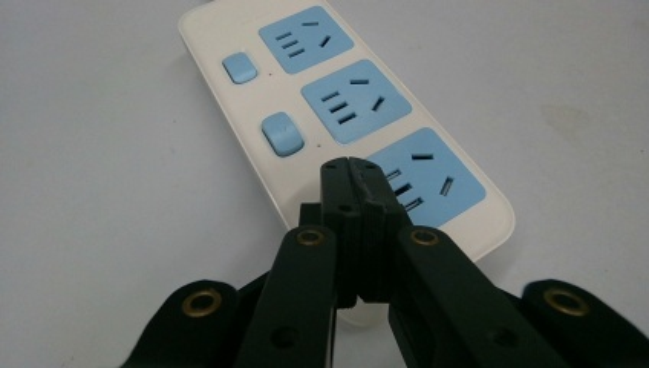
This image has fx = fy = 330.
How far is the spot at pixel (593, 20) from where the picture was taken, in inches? 7.5 inches
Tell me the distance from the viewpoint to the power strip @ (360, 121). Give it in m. 0.128 meters
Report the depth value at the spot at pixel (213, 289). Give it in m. 0.062 meters
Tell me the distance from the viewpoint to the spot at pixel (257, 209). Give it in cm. 14.5 centimeters
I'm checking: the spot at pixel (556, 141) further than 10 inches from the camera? Nope
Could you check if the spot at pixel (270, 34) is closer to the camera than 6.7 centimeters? Nope
